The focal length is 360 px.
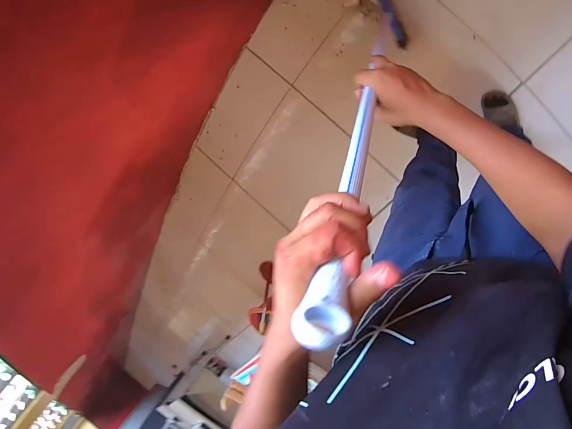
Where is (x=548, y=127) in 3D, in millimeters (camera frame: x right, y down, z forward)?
(820, -276, 893)

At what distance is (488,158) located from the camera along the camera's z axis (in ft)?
1.153

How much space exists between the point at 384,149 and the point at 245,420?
108.1 cm

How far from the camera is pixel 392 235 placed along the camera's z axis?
2.232 ft

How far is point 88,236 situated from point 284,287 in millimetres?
1363

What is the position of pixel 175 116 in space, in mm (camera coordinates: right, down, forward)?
(-466, -391, 1397)

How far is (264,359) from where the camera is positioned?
0.989ft

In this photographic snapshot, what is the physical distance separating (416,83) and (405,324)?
0.299m

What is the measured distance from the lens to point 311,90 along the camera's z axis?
131.3cm

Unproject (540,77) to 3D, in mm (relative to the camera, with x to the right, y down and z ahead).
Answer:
(787, -441, 868)

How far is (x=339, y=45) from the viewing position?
117.4 cm

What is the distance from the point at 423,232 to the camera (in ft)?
2.119

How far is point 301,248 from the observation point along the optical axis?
24.6cm

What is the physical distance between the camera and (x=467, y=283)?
0.295 metres

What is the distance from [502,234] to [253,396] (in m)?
0.392

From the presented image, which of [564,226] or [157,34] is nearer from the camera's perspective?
[564,226]

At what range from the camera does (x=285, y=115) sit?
4235 millimetres

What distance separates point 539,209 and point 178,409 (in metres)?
2.983

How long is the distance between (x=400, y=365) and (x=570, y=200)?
24.9cm
